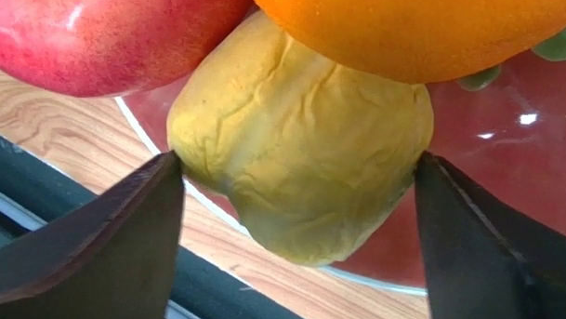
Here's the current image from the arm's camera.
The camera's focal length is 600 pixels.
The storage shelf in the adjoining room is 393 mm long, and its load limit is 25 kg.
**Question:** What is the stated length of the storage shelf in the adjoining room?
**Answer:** The stated length of the storage shelf is 393 mm.

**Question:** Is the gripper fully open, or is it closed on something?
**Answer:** The gripper is closed on a wrinkled yellow object.

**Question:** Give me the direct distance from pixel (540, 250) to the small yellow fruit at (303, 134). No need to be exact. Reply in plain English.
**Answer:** Around 5 cm.

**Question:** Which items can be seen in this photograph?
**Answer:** In view are a wrinkled yellow object, a rounded red item, a rounded orange item, a glossy red dish with a pale rim, a light brown surface and two dark gripper fingers.

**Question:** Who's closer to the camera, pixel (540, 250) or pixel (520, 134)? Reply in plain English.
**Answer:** Pixel (540, 250) is nearer the lens.

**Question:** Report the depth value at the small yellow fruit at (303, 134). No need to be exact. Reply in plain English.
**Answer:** It's about 13 cm away.

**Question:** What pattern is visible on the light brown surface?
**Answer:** A wood-grain pattern.

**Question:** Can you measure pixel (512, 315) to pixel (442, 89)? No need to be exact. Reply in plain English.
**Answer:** Close to 9 cm.

